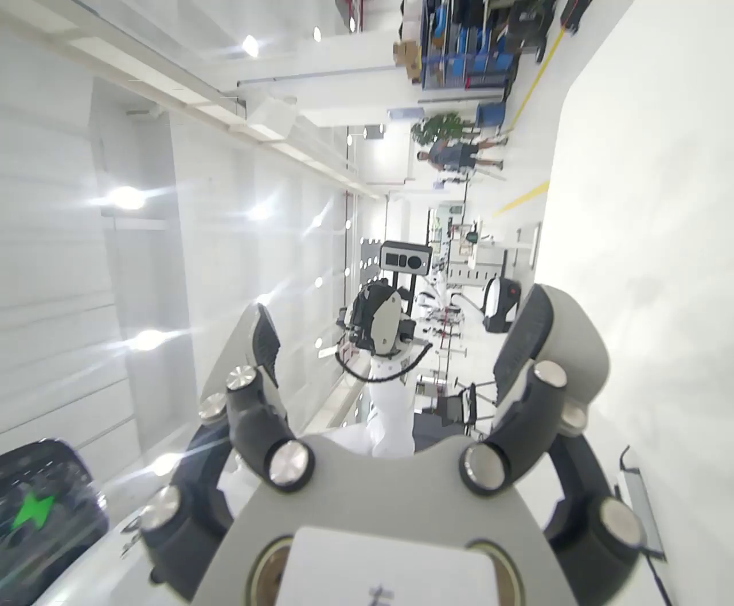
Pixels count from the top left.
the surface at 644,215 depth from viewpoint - 31 cm
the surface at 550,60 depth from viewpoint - 273 cm
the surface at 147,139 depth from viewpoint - 354 cm
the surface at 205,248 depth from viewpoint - 400 cm
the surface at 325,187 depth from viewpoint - 670 cm
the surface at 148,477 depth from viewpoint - 364 cm
